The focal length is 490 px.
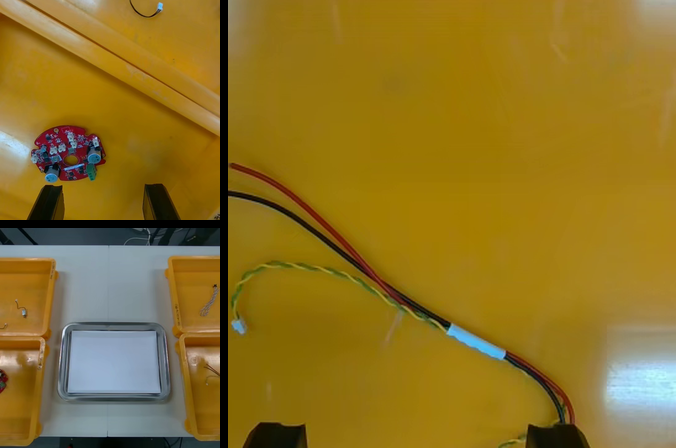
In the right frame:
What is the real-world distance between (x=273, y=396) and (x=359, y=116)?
0.126m

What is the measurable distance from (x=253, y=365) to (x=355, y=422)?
0.163ft

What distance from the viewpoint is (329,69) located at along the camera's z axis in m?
0.157

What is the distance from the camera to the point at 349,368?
7.82 inches

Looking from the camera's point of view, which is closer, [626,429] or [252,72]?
[252,72]

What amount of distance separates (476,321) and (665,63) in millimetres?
111

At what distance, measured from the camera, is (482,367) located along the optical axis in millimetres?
198

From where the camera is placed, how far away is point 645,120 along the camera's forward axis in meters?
0.163

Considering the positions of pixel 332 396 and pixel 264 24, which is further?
pixel 332 396

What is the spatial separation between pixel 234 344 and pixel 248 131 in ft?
0.293

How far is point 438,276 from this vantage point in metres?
0.184

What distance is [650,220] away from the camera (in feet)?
0.576

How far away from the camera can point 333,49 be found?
15.5 centimetres

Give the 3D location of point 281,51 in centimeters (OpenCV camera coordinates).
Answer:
(-5.6, -5.7, 15.5)

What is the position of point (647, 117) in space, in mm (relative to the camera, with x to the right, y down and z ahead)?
(64, -35, 163)

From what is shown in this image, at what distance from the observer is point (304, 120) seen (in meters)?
0.163

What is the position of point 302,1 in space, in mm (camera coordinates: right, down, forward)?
(-48, -71, 150)

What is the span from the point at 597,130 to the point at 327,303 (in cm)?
11.8

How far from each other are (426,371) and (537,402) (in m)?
0.047

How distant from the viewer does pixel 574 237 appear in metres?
0.178

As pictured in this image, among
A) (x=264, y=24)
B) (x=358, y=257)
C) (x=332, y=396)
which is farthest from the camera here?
(x=332, y=396)

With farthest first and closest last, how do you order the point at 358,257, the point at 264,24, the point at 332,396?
the point at 332,396 → the point at 358,257 → the point at 264,24

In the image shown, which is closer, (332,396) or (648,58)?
(648,58)
